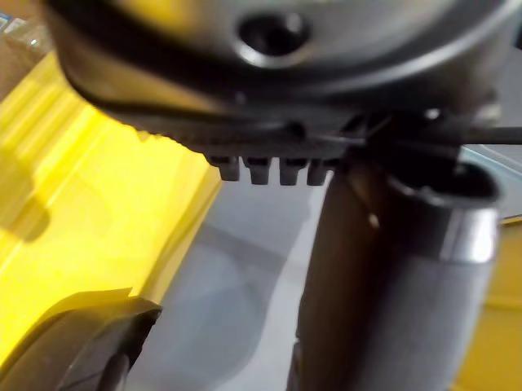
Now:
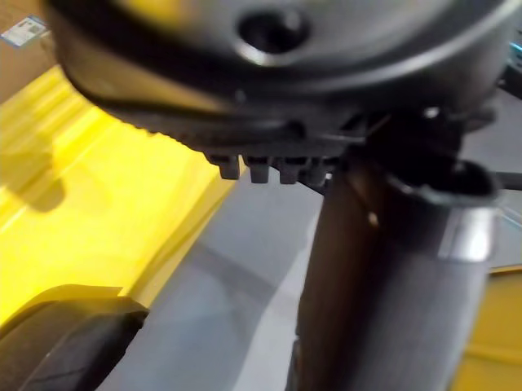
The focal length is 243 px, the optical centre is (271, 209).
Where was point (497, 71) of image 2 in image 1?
moved
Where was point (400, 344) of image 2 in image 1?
moved
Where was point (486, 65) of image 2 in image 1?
on the gripper
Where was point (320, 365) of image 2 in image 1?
on the gripper
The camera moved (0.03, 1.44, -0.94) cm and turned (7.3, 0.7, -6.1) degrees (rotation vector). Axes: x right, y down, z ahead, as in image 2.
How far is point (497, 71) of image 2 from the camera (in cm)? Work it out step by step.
In image 1: it moved, so can't triangulate
Estimated depth ≈ 4.6 cm
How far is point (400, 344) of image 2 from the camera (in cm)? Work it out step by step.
In image 1: it moved, so can't triangulate
Estimated depth ≈ 4.8 cm
